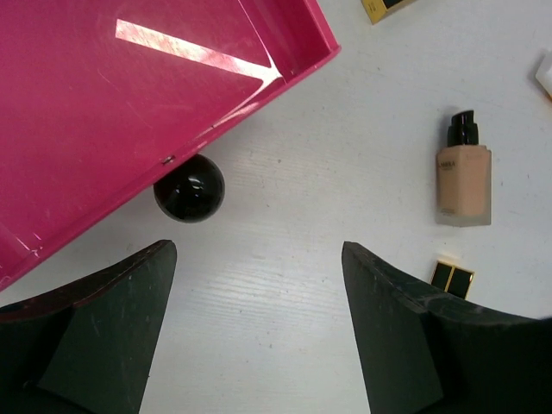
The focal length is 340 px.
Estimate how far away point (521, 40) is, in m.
0.316
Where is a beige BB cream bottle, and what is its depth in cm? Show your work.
Position in the image: (464, 161)
Edges: (464, 112), (464, 226)
Apparent size = 226 − 112 = 114 px
True size ≈ 9.8 cm
Distance from the camera = focal length × true size / apparent size = 340 × 9.8 / 114 = 29.2 cm
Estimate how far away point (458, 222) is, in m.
0.292
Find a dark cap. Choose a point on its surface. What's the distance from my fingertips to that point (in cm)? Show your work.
Where the fingertips would meet: at (257, 248), depth ≈ 14.9 cm
Dark cap: at (462, 131), depth ≈ 28.7 cm
Forward = object depth − fingertip depth = 28.7 − 14.9 = 13.8 cm
Right of the fingertips ≈ 17.0 cm
Down from the fingertips ≈ -8.4 cm
Straight-line distance = √(forward² + right² + down²) = √(13.8² + 17.0² + (-8.4)²) = 23.5 cm
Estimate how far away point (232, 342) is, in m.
0.286
